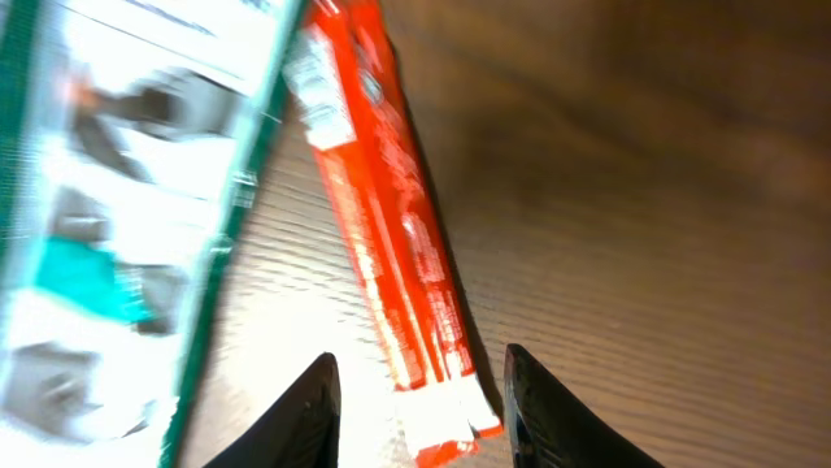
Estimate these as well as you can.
horizontal and vertical end effector correction for the packet @ (342, 72):
Left by 2.0 centimetres, then up by 6.3 centimetres
jaw tips to the packet @ (342, 72) forward along the gripper's axis:
5.7 centimetres
